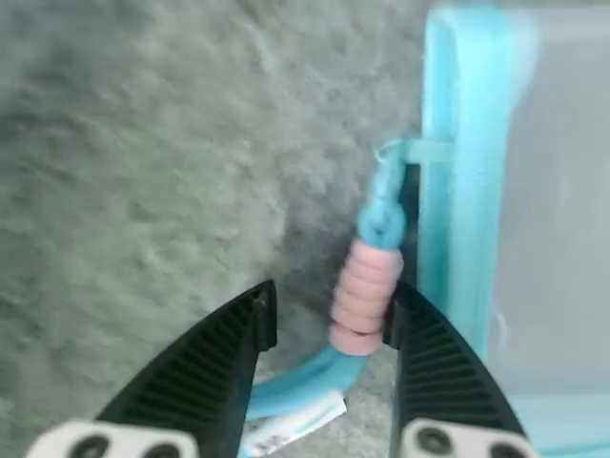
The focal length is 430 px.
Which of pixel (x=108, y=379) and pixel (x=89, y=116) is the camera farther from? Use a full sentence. Of the pair pixel (x=108, y=379) and pixel (x=89, y=116), the one farther out is pixel (x=108, y=379).
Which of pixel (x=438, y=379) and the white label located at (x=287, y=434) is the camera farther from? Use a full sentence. Of the pair pixel (x=438, y=379) and the white label located at (x=287, y=434), the one farther out is the white label located at (x=287, y=434).
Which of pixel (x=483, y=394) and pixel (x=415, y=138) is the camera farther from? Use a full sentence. Of the pair pixel (x=483, y=394) and pixel (x=415, y=138), the one farther out is pixel (x=415, y=138).
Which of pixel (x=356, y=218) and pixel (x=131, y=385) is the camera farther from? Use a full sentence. Of the pair pixel (x=356, y=218) and pixel (x=131, y=385), the one farther out is pixel (x=356, y=218).
